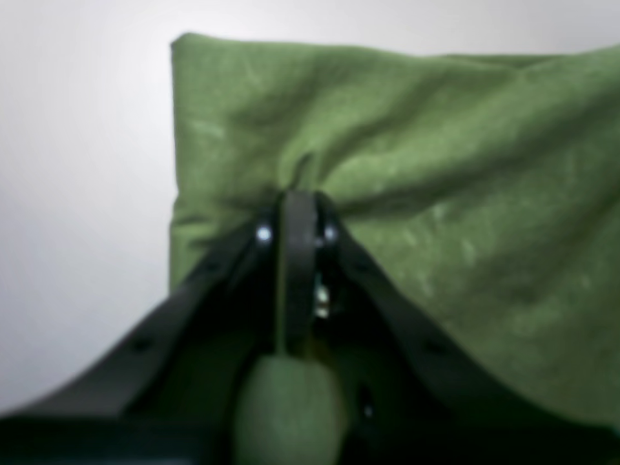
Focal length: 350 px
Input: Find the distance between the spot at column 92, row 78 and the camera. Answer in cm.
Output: The camera sees the spot at column 92, row 78 at a depth of 12.0 cm.
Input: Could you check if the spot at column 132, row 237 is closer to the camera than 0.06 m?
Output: no
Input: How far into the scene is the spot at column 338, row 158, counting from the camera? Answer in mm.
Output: The spot at column 338, row 158 lies at roughly 124 mm from the camera.
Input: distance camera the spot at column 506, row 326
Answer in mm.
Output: In this image, the depth of the spot at column 506, row 326 is roughly 128 mm.
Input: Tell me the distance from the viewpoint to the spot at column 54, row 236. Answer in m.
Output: The distance from the camera to the spot at column 54, row 236 is 0.114 m.
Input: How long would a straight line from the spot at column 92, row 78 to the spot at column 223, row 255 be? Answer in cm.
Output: From the spot at column 92, row 78 to the spot at column 223, row 255 it is 8.8 cm.
